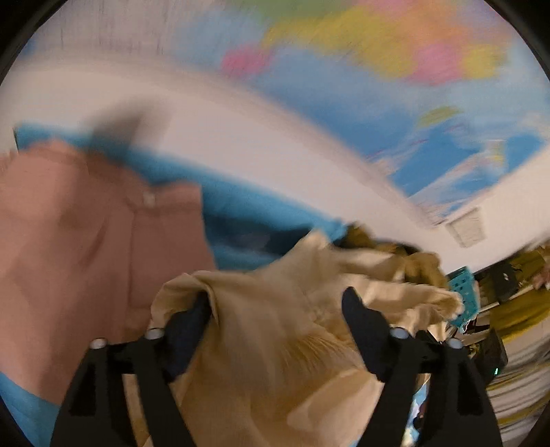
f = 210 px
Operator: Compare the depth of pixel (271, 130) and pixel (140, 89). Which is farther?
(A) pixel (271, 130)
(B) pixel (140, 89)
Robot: A
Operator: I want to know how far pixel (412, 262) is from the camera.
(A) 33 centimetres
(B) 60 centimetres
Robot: A
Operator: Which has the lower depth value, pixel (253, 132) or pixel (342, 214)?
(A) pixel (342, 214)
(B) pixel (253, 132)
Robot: B
